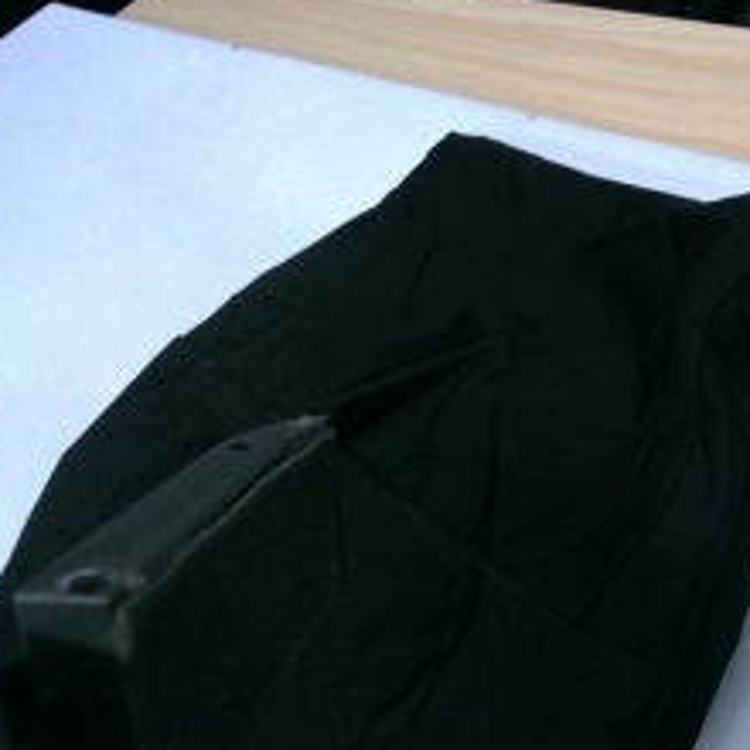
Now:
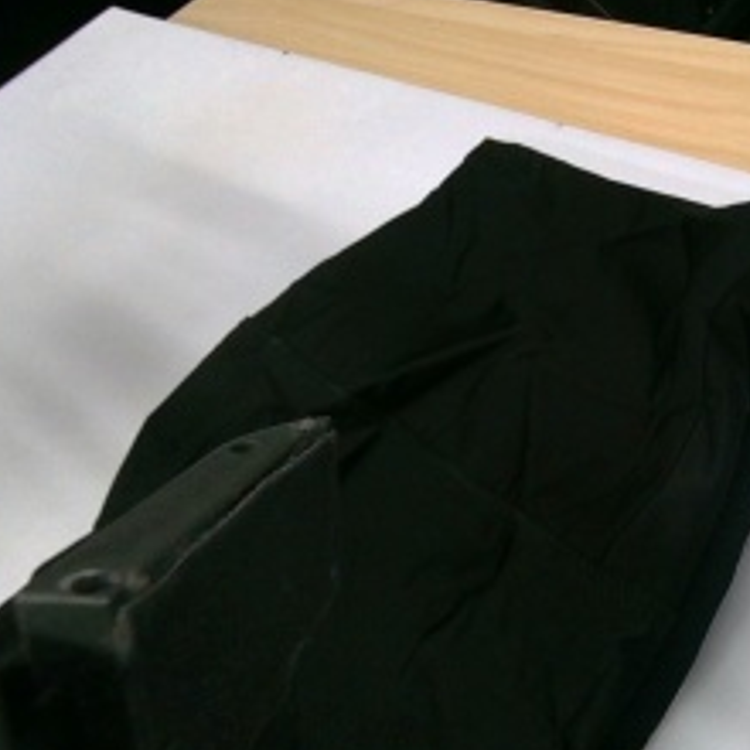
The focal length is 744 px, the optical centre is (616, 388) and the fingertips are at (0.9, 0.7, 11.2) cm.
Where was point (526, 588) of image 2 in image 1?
[496, 655]
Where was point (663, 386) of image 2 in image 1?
[652, 406]
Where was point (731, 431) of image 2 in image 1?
[732, 458]
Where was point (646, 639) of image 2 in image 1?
[640, 718]
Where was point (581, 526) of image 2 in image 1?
[559, 579]
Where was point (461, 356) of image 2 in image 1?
[420, 377]
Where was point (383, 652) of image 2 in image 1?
[329, 734]
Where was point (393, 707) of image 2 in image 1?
out of view
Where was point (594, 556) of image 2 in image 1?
[575, 616]
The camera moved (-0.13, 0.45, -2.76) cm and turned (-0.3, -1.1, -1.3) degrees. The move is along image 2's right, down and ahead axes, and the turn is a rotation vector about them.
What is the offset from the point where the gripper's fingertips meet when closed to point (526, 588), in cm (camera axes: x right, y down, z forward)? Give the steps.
Same point in image 1: (496, 655)
Lens distortion: small
With the camera's turn undone = (496, 655) rotated by (0.3, 1.1, 1.3) degrees = (505, 647)
Parallax in y = 647 - 588 = 59 px
Pixels from centre = 647 - 388 = 259 px
Depth = (focal length · move down - pixels from centre · move ahead) / parallax = (744 · 0.45 - 259 · (-2.76)) / 59 = (334.8 - (-714.84)) / 59 = 1049.64 / 59 = 17.8 cm
Right of the camera = (x - centre x) · depth / focal length = (526 - 616) · 17.8 / 744 = -2.2 cm
Down from the camera = (y - centre y) · depth / focal length = (588 - 388) · 17.8 / 744 = 4.8 cm
Offset = (right, down, depth) - fingertips = (-2.2, 4.8, 17.8) - (0.9, 0.7, 11.2) = (-3.1, 4.1, 6.6) cm
Between the fingers? no
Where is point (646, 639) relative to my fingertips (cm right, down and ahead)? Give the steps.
Same point in image 1: (640, 718)
Lens distortion: small
With the camera's turn undone = (640, 718) rotated by (0.3, 1.1, 1.3) degrees = (647, 714)
Parallax in y = 714 - 639 = 75 px
Pixels from centre = 714 - 388 = 326 px
Depth = (focal length · move down - pixels from centre · move ahead) / parallax = (744 · 0.45 - 326 · (-2.76)) / 75 = (334.8 - (-899.76)) / 75 = 1234.56 / 75 = 16.5 cm
Right of the camera = (x - centre x) · depth / focal length = (646 - 616) · 16.5 / 744 = 0.7 cm
Down from the camera = (y - centre y) · depth / focal length = (639 - 388) · 16.5 / 744 = 5.6 cm
Offset = (right, down, depth) - fingertips = (0.7, 5.6, 16.5) - (0.9, 0.7, 11.2) = (-0.2, 4.9, 5.3) cm
Between the fingers? no
